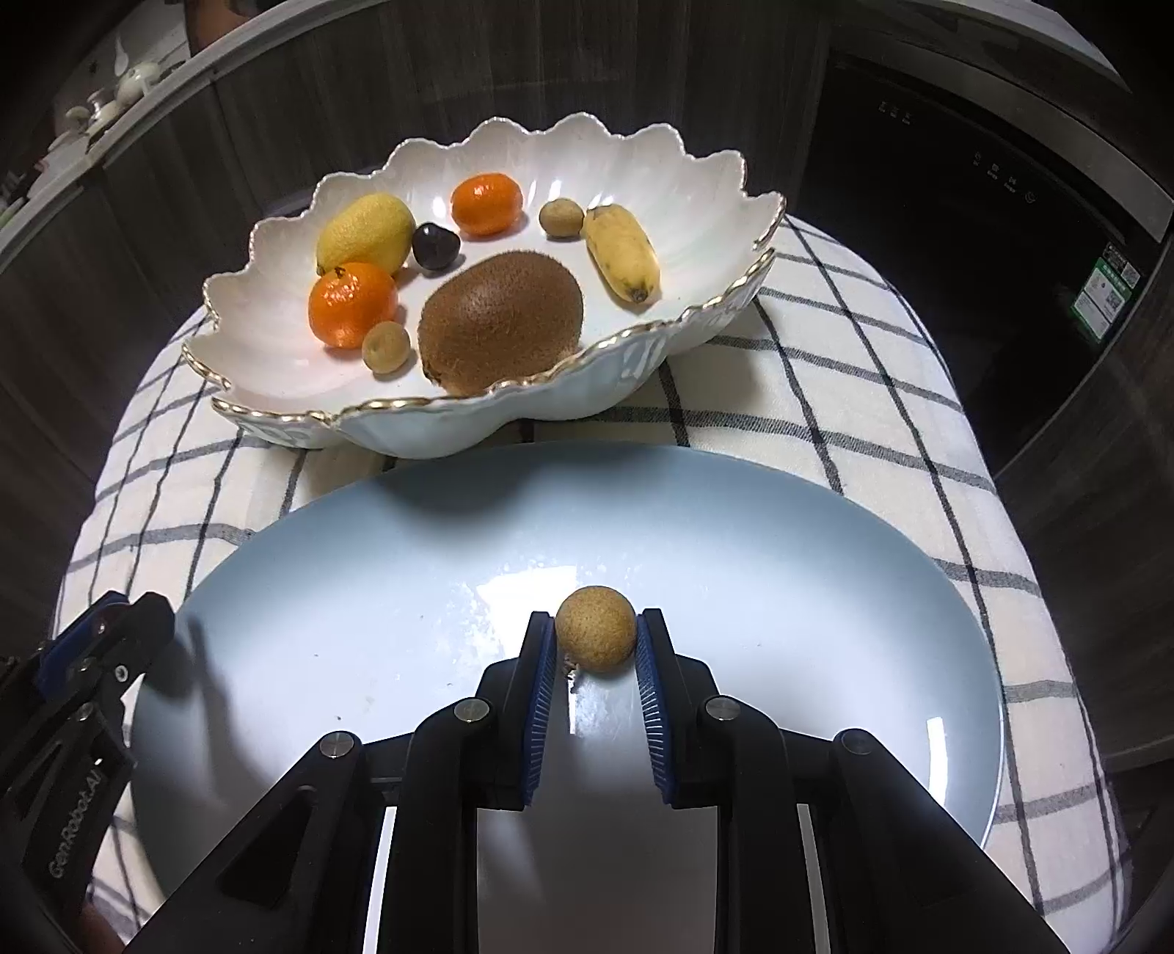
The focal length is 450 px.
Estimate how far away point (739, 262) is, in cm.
15.3
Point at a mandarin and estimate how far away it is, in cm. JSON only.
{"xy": [352, 304], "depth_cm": 17.6}
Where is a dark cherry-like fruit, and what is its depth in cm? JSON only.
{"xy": [436, 247], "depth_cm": 21.2}
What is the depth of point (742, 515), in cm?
14.1
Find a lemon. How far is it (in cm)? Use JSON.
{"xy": [366, 231], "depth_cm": 18.6}
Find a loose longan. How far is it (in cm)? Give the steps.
Position in the image: (594, 629)
Edge pixels: (596, 585), (596, 673)
Size in pixels = 673 - 585 = 88 px
Physical size ~ 2.4 cm
Depth = focal length * physical size / size in pixels = 450 * 2.4 / 88 = 12.3 cm
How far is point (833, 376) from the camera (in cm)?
19.3
